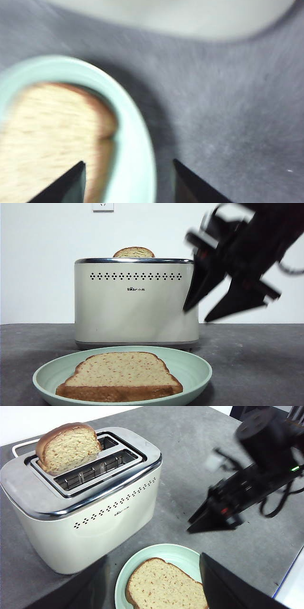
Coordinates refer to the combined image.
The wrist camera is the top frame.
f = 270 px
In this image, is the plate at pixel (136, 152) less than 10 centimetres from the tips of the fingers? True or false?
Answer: True.
